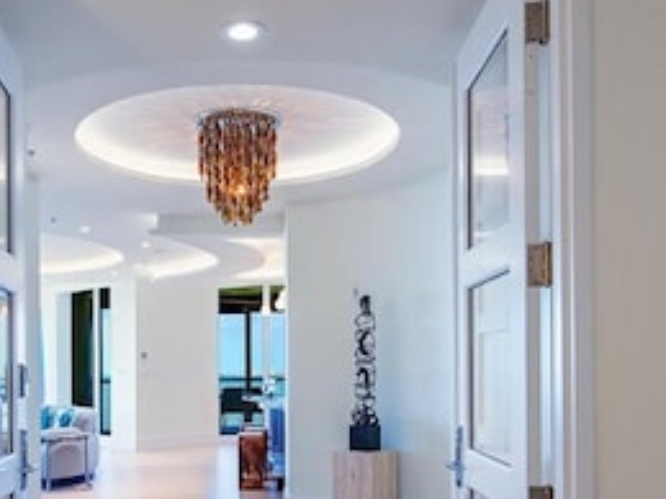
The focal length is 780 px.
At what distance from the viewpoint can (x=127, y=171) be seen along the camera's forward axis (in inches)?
214

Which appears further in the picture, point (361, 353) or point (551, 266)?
point (361, 353)

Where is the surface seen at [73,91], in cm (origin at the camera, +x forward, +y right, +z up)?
(361, -120, 71)

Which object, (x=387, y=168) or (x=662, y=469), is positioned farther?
(x=387, y=168)

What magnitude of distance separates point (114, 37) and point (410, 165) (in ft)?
9.55

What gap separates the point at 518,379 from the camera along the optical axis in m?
2.27

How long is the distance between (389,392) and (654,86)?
174 inches

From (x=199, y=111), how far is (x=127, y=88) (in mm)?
1094

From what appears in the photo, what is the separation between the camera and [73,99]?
12.2 ft

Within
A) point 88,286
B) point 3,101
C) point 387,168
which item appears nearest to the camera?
point 3,101

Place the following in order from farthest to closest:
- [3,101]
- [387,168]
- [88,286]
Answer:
[88,286]
[387,168]
[3,101]

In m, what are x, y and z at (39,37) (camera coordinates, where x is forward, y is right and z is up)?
(2.90, -1.08, 0.76)

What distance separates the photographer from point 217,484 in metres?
8.29

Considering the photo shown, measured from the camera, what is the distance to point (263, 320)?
1334cm

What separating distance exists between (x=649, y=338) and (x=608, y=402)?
0.19m

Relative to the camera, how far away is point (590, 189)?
2.13 meters

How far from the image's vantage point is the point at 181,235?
7.58 metres

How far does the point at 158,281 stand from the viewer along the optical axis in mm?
11688

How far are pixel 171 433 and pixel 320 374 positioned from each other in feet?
19.9

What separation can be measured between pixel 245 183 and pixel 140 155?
1.19 m

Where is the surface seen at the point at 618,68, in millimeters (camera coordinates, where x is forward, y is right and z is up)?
(2187, 704, 438)

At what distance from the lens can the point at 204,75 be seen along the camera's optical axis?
3.46m

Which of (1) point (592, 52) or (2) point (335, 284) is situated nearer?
(1) point (592, 52)
